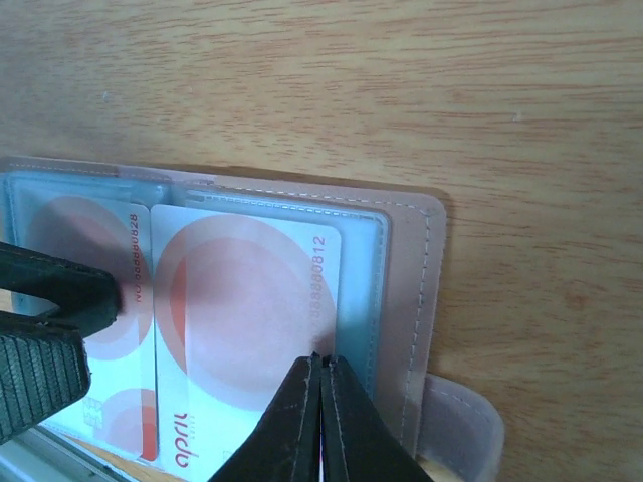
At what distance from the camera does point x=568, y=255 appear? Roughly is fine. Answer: 7 cm or so.
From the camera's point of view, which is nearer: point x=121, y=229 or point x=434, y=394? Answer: Looks like point x=434, y=394.
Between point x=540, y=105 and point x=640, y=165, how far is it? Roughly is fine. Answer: Just about 2 cm.
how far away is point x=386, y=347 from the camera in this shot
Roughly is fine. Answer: That's 9 cm.
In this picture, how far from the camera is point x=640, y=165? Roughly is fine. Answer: Close to 7 cm.
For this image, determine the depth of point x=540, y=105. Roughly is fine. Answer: Roughly 7 cm from the viewpoint.
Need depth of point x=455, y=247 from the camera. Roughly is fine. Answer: Somewhere near 8 cm.
